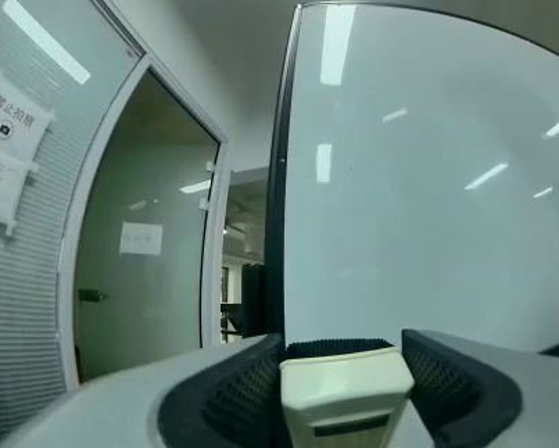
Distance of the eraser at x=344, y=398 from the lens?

About 5.3 centimeters.

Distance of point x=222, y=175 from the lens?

About 177.5 centimeters.

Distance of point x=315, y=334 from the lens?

About 17.8 centimeters.

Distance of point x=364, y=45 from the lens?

About 27.1 centimeters.

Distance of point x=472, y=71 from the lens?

About 21.0 centimeters.

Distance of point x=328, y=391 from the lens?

About 5.6 centimeters.

